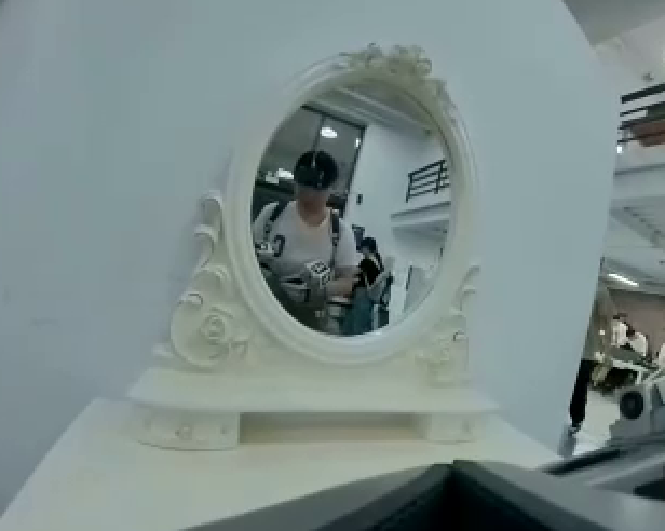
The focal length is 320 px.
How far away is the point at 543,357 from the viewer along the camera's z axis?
83.9 cm

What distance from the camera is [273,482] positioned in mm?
459

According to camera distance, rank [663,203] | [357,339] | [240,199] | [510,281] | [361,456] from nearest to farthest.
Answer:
[361,456] → [240,199] → [357,339] → [510,281] → [663,203]

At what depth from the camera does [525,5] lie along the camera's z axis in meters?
0.79

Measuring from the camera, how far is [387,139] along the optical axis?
74.8 centimetres

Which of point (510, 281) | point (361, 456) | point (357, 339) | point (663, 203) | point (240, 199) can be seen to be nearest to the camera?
point (361, 456)

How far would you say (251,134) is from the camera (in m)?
0.65

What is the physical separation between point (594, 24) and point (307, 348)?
16.306 feet

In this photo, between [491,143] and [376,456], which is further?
[491,143]

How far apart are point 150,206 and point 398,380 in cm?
63.3

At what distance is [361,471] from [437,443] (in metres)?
0.21

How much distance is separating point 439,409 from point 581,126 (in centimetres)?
103.9

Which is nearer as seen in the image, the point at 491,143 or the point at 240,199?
the point at 240,199

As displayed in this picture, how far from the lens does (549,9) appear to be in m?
0.81

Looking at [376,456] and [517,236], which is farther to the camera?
[517,236]

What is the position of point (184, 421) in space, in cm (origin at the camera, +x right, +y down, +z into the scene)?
(-25.1, 24.1, 50.7)

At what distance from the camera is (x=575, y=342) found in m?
0.88

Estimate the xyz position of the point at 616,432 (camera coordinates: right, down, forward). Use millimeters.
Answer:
(161, 100, 127)

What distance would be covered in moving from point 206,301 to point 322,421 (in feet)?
1.09

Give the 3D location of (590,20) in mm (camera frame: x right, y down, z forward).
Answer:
(2862, -3263, 2737)

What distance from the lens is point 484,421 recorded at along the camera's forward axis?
644 mm

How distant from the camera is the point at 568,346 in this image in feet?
2.86

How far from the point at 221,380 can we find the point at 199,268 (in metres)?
0.21
